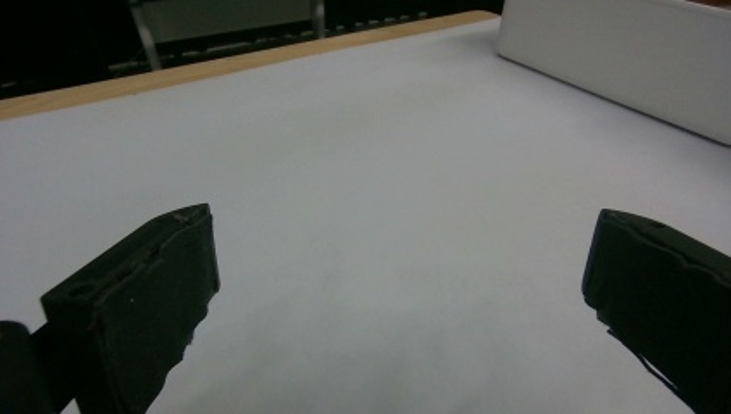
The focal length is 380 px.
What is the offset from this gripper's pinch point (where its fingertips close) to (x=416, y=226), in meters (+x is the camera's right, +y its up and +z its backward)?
(0.022, -0.010, -0.121)

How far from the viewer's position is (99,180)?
0.828 feet

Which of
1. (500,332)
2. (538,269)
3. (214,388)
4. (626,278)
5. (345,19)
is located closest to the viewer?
(626,278)

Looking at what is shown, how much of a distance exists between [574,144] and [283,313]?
0.890 feet

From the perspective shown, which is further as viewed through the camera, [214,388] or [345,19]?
[345,19]

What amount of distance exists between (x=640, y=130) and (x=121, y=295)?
405 mm

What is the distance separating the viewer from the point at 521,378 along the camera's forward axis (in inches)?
6.46

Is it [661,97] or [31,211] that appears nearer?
[31,211]

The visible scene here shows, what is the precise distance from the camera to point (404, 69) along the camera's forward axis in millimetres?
412

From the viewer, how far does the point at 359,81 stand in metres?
0.385

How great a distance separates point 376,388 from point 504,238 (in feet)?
0.392

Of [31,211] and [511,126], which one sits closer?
[31,211]

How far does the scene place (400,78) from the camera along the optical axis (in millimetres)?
396

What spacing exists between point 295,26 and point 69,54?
1.032 m

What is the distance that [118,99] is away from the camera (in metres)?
0.341

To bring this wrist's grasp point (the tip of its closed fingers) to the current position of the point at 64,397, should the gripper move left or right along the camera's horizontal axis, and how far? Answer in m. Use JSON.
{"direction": "left", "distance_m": 0.057}

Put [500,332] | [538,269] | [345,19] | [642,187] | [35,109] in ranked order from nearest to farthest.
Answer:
[500,332], [538,269], [642,187], [35,109], [345,19]

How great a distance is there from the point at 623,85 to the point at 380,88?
0.233m

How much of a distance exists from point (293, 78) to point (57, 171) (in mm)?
219

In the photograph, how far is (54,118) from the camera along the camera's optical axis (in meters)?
0.310

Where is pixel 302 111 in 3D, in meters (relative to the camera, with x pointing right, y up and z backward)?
(-0.056, 0.086, -0.336)

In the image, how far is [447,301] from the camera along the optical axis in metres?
0.193

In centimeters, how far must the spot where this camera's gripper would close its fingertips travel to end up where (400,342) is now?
8.8

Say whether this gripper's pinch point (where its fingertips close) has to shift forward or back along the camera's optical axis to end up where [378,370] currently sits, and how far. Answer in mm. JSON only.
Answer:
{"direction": "forward", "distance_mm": 53}

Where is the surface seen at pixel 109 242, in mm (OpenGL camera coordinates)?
(-146, -20, -212)

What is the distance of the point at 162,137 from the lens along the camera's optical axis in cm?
29.5

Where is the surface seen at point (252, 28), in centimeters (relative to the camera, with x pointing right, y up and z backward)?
(-53.4, 84.5, -176.0)
